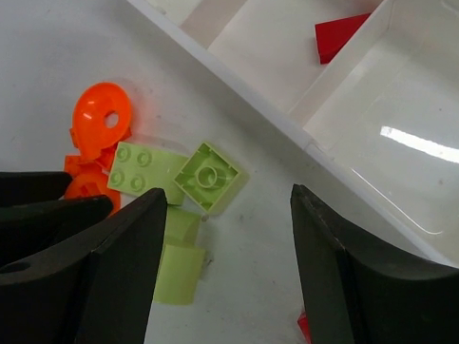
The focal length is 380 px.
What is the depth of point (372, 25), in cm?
19.4
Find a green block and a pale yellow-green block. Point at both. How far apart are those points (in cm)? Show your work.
Green block: pixel (211, 179), depth ≈ 22.3 cm
Pale yellow-green block: pixel (181, 264), depth ≈ 20.6 cm
Gap across the image ≈ 4.8 cm
Depth gap = 22.3 − 20.6 = 1.7 cm
Distance = √(gap across the image² + depth gap²) = √(4.8² + 1.7²) = 5.1 cm
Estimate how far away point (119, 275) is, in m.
0.092
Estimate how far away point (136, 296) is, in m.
0.106
